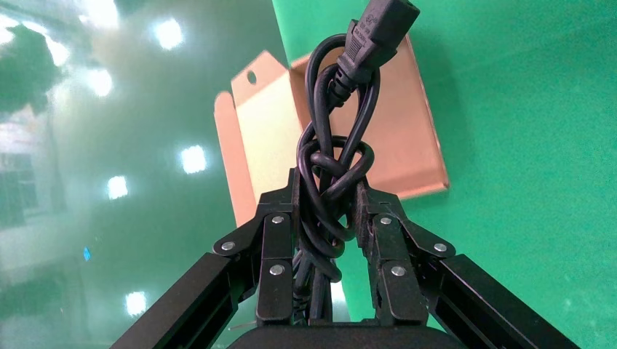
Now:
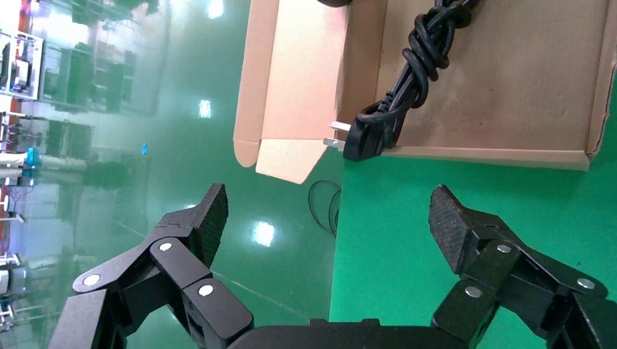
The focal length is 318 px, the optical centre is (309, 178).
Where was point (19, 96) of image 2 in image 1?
out of view
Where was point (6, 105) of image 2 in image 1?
out of view
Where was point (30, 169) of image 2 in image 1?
out of view
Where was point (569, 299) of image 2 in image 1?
[438, 267]
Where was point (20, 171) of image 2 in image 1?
out of view
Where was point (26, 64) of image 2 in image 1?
out of view
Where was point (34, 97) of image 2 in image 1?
out of view
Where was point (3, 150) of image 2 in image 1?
out of view
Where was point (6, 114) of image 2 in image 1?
out of view
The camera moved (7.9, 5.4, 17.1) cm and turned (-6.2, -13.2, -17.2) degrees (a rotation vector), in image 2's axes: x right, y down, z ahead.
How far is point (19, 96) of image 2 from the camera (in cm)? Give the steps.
In image 1: out of view, so can't triangulate
Estimated depth: about 374.4 cm
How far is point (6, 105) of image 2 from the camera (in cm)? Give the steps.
In image 1: out of view, so can't triangulate
Estimated depth: about 379.7 cm
